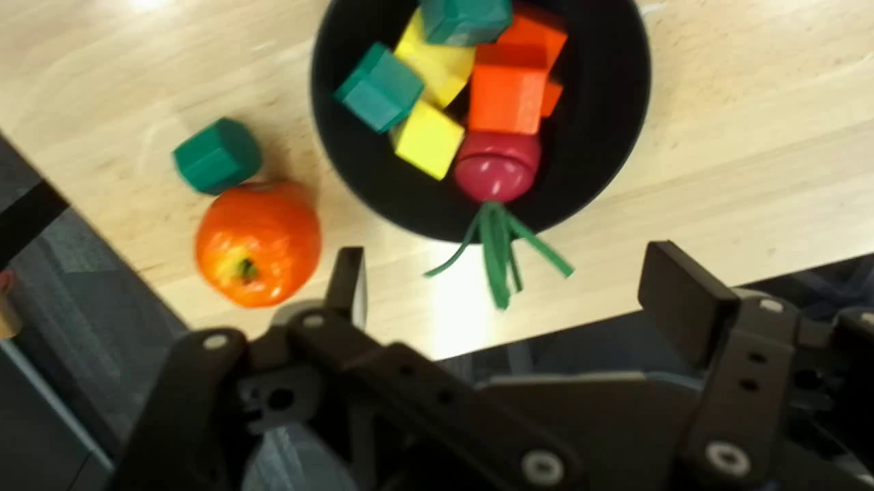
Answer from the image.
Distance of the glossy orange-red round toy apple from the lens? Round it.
Roughly 29 cm.

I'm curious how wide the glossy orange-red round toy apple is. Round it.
I'd put it at 7 cm.

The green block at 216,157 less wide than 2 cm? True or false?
False.

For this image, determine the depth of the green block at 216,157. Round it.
The depth is 30 cm.

